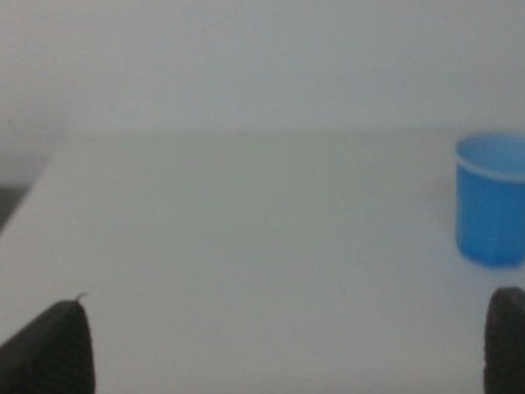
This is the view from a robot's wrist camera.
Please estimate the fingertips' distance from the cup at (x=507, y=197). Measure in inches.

13.0 inches

